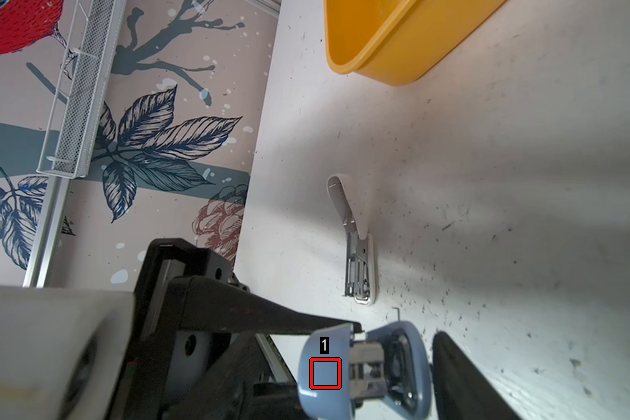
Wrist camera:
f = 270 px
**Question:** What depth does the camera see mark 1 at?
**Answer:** Approximately 0.082 m.

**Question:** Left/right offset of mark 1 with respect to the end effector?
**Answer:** Something like 0.005 m to the left.

